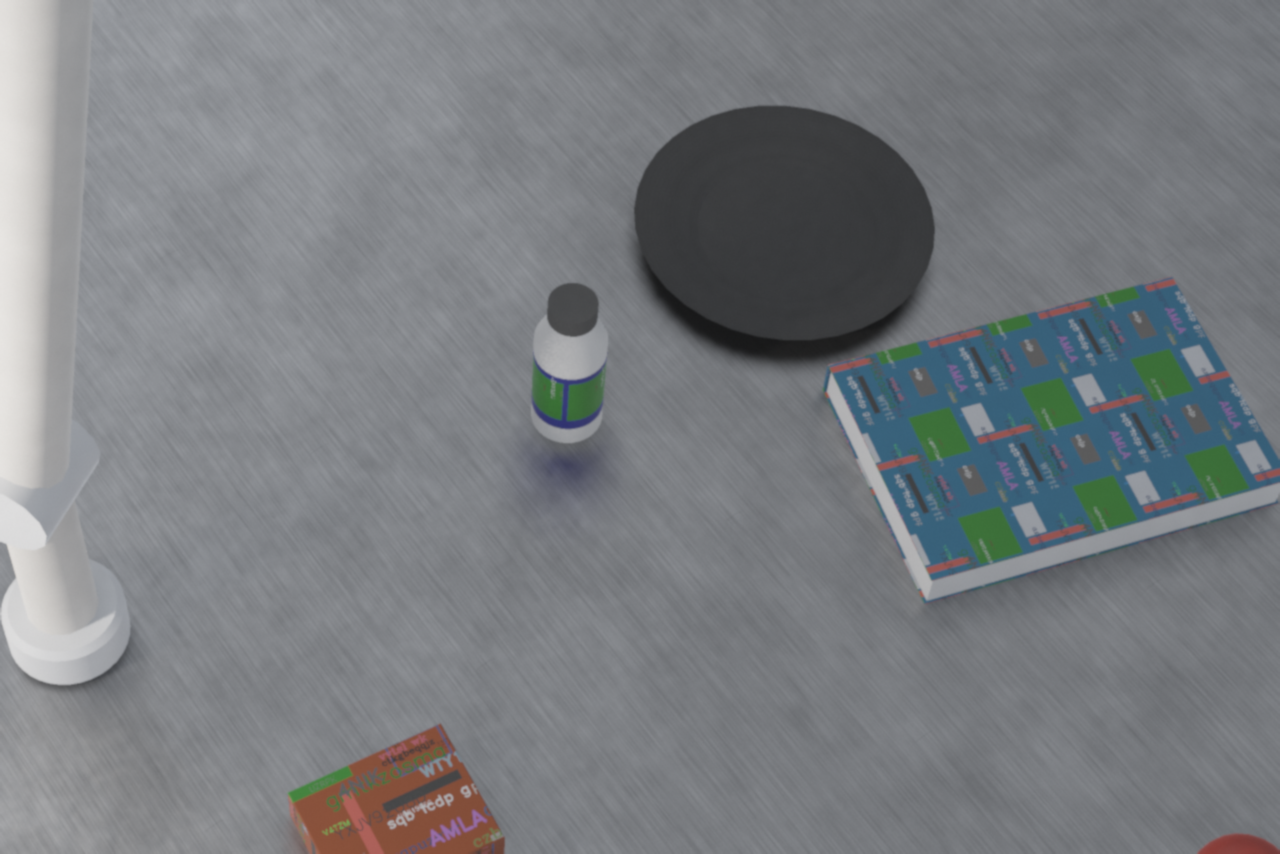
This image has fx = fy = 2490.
Could you estimate how far the plate near (x=784, y=222) is from the camera, in meters? Leave out the unit.
Answer:
1.64
What is the distance between the camera and the spot at (x=12, y=586), in meters? Leave out the unit.
Answer:
1.42
Between the bottle near (x=569, y=365) and the book near (x=1051, y=438), how far is it, in meters? Leave out the unit.
Answer:
0.30
